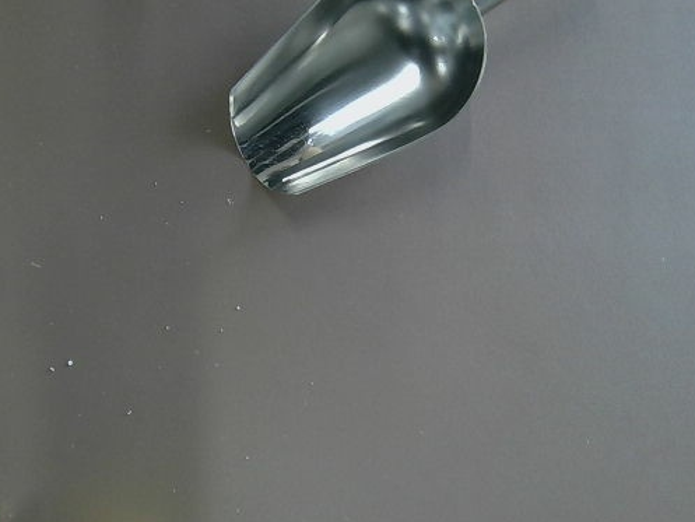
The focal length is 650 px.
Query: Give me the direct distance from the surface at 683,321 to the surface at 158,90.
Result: About 0.340 m.
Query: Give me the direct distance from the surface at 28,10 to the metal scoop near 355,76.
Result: About 0.201 m.
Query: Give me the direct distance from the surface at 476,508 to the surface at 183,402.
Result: About 0.182 m.
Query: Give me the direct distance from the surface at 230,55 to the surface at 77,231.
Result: About 0.138 m.
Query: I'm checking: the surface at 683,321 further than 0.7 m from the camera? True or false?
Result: False.
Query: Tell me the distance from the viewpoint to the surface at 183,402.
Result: About 0.373 m.
